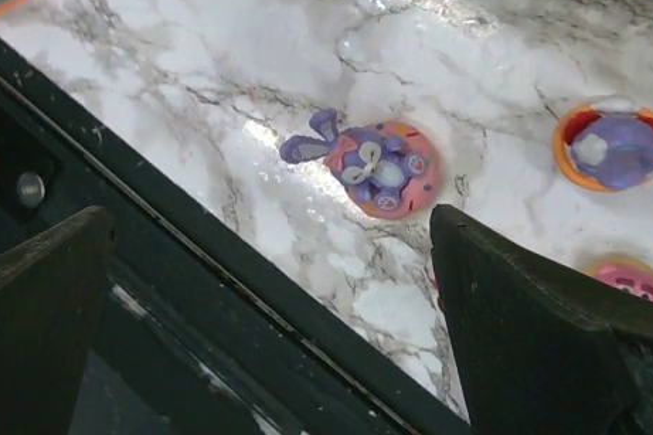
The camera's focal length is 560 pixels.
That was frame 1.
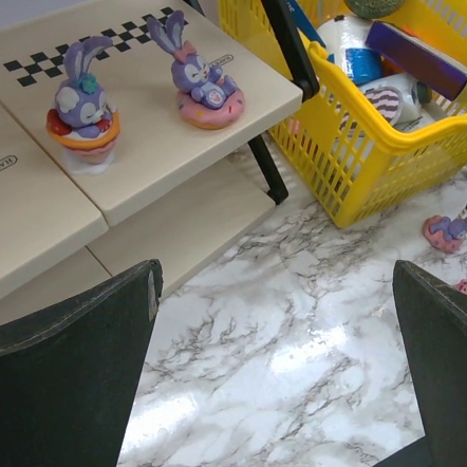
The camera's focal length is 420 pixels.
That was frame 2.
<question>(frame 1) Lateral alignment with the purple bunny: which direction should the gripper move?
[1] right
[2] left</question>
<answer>1</answer>
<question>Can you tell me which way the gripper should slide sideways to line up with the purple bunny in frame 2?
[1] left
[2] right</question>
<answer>1</answer>
